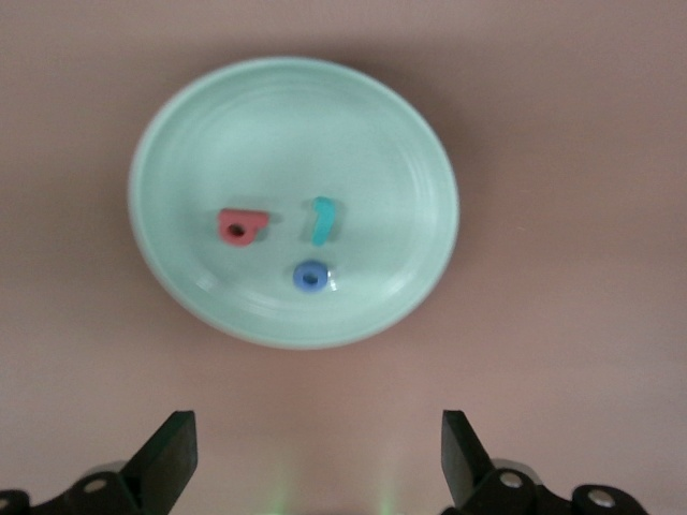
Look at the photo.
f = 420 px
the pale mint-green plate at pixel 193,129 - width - 196 millimetres
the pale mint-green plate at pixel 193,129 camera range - 238 millimetres
